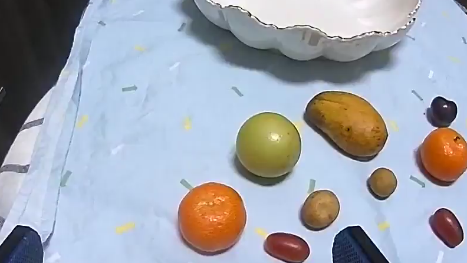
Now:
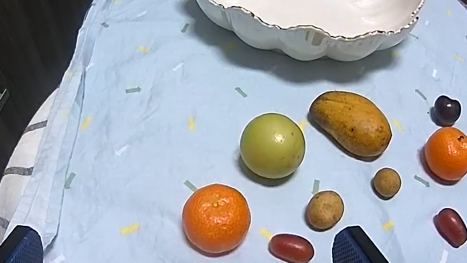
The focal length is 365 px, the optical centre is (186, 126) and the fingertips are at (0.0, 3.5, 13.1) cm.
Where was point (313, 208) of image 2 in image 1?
[309, 207]
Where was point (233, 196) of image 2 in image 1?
[229, 194]
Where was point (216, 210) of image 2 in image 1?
[212, 208]
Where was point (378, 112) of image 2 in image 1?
[374, 112]
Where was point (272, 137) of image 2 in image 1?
[268, 136]
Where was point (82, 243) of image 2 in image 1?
[77, 242]
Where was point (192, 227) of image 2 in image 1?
[188, 226]
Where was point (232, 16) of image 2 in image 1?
[229, 15]
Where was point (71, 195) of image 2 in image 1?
[67, 194]
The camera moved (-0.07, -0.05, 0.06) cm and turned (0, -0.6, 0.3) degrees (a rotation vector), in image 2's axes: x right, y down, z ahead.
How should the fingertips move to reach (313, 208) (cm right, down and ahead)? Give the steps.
Same point in image 1: (309, 207)
Lens distortion: small
With the camera's turn undone = (309, 207) rotated by (0, 0.6, -0.3) degrees = (314, 207)
Parallax in x = 314 - 313 = 1 px, too small to triangulate
Depth by eye ≈ 23.4 cm
Right of the camera ≈ 8.7 cm
Down from the camera ≈ 5.6 cm
From the fingertips = (right, down, depth) - fingertips = (8.7, 5.6, 23.4) - (0.0, 3.5, 13.1) = (8.7, 2.1, 10.3) cm
Between the fingers? no
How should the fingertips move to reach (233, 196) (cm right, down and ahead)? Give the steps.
Same point in image 1: (229, 194)
Lens distortion: small
With the camera's turn undone = (229, 194) rotated by (0, 0.6, -0.3) degrees = (233, 194)
Parallax in y = 194 - 196 = -2 px, too small to triangulate
Depth by eye ≈ 23.1 cm
Right of the camera = (x - centre x) × depth / focal length = (233 - 186) × 23.1 / 365 = 3.0 cm
Down from the camera = (y - centre y) × depth / focal length = (196 - 126) × 23.1 / 365 = 4.4 cm
From the fingertips = (right, down, depth) - fingertips = (3.0, 4.4, 23.1) - (0.0, 3.5, 13.1) = (3.0, 0.9, 10.0) cm
Between the fingers? no
